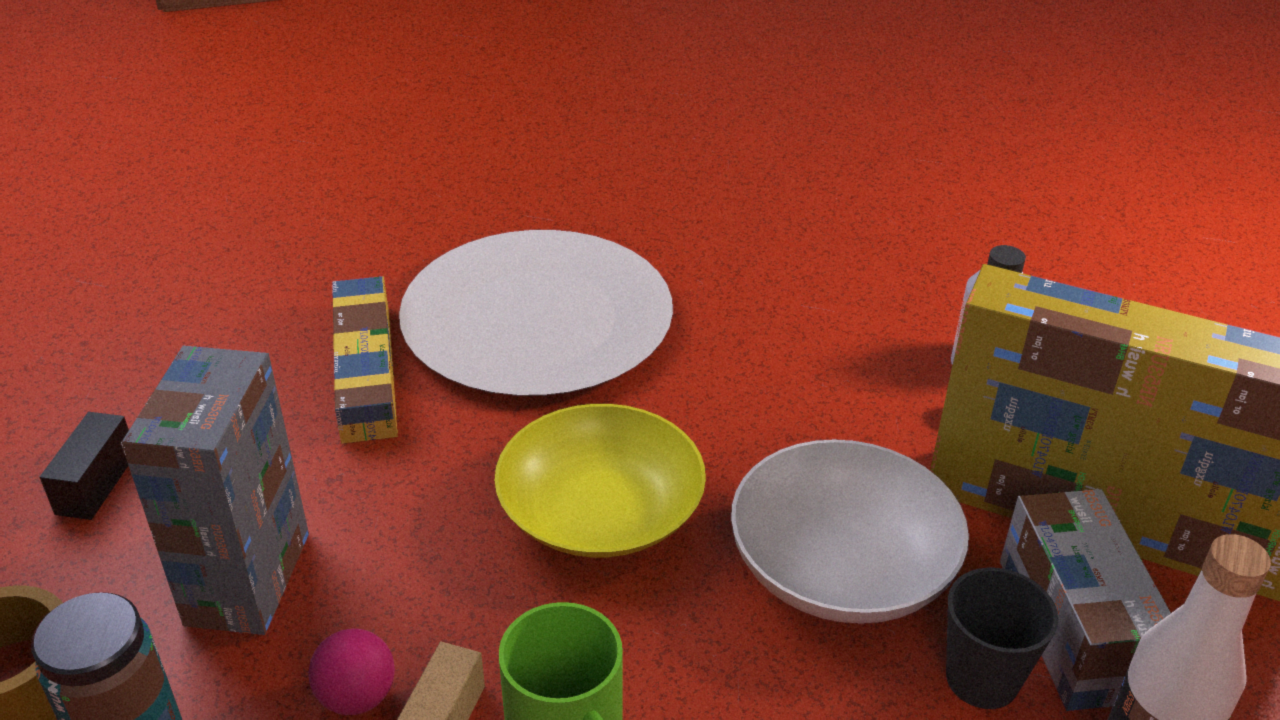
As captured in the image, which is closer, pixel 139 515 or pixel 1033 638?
pixel 1033 638

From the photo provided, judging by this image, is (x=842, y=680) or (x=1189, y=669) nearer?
(x=1189, y=669)

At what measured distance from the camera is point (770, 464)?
100.7 centimetres

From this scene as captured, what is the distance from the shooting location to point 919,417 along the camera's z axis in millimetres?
1115

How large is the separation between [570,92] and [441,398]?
57.2cm

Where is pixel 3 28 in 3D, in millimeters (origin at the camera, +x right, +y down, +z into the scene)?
(-833, -434, 1684)

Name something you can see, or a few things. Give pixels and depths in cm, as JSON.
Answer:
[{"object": "cup", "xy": [998, 622], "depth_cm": 90.2}, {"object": "bottle", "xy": [1198, 643], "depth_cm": 71.3}]

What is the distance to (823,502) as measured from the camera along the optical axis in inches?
40.21

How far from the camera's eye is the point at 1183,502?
3.096 feet

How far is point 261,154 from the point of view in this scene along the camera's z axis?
4.739 ft

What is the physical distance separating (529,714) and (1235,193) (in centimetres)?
103.2

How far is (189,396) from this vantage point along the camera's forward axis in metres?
0.849

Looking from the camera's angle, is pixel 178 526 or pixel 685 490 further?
pixel 685 490

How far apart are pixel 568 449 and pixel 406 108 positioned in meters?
0.638

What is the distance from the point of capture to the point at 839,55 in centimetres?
164.9

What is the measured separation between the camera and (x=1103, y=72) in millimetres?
1620

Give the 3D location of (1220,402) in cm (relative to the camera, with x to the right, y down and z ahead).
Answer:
(39.8, 2.9, 88.3)

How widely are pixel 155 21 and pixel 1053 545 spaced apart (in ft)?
4.459
